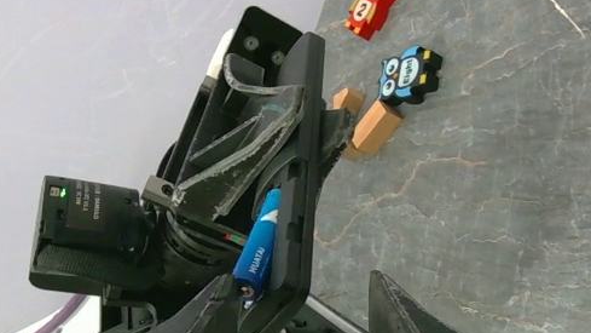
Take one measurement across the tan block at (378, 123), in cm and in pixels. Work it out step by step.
Real size ≈ 5.3 cm
Endpoints: (359, 149), (390, 108)
Apparent size = √((390 − 359)² + (149 − 108)²) = 51 px
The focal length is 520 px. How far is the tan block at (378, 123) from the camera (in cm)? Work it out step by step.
Depth = focal length × real size / apparent size = 520 × 5.3 / 51 = 54.0 cm
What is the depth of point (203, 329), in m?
0.10
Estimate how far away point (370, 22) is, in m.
0.59
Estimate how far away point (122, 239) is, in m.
0.29
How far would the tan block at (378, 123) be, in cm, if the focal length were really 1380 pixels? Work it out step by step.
Depth = focal length × real size / apparent size = 1380 × 5.3 / 51 = 143.4 cm
